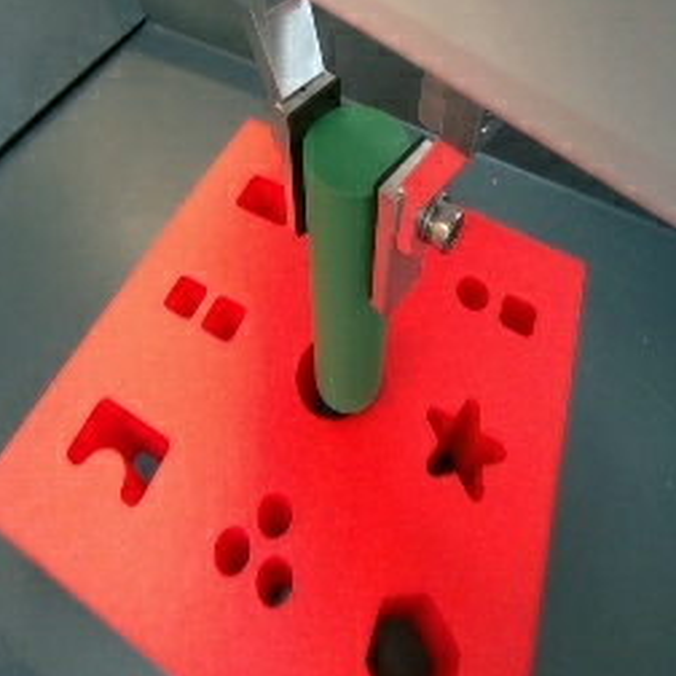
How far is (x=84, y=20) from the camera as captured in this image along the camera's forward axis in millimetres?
380

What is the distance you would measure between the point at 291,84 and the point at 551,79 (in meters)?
0.079

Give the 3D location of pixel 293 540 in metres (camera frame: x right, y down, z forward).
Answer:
(-0.018, 0.063, 0.172)

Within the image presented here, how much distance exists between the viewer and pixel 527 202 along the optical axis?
333 millimetres

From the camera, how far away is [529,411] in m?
0.201

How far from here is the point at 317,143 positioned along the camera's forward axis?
124mm

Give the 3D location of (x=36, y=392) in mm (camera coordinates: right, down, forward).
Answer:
(-184, 25, 248)

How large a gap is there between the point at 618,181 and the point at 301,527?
146mm

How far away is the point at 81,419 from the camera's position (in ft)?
0.626

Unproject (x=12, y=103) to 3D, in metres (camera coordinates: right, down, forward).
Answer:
(-0.272, -0.147, 0.338)

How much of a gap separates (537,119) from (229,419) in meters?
0.160

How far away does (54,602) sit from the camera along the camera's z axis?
0.203 metres

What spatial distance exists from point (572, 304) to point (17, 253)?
0.365m

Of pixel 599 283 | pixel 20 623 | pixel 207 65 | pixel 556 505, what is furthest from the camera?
pixel 207 65

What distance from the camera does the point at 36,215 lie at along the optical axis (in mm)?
307

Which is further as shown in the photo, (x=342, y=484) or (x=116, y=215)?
(x=116, y=215)

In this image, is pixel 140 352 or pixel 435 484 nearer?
pixel 435 484

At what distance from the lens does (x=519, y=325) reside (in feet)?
0.780

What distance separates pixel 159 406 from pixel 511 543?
0.162 metres

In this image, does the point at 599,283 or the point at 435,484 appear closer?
the point at 435,484

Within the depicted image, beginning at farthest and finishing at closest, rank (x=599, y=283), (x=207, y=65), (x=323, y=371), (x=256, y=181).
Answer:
(x=207, y=65) → (x=599, y=283) → (x=256, y=181) → (x=323, y=371)

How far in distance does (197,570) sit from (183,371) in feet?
0.234

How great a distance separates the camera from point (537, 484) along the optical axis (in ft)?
0.611
